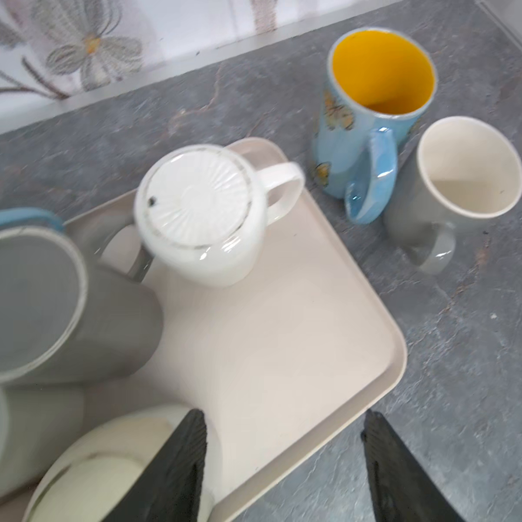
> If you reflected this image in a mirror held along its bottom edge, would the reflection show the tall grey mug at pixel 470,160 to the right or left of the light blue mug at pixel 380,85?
right
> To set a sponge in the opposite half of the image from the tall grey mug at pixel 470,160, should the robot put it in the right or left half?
left
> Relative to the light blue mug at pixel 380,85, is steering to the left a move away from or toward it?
away from
